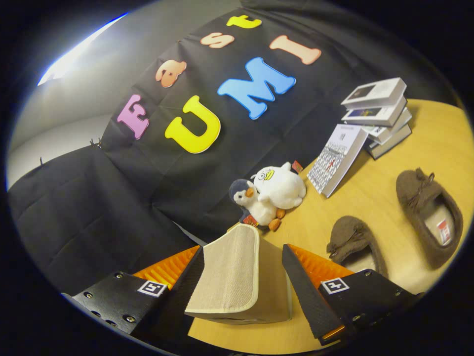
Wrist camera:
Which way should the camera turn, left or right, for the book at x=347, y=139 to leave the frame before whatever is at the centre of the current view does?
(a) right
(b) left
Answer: (b)
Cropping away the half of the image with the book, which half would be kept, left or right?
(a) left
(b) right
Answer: (a)
